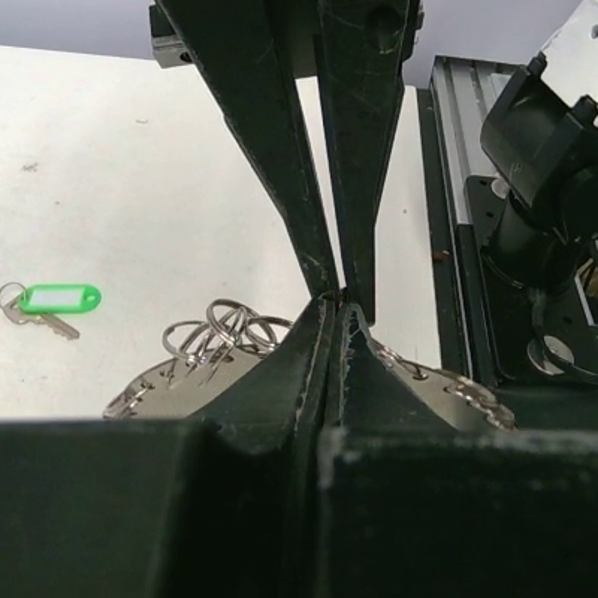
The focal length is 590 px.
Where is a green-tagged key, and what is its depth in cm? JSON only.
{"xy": [57, 299], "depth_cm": 37.3}
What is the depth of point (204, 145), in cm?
50.1
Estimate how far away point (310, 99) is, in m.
0.566
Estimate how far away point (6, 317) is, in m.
0.362
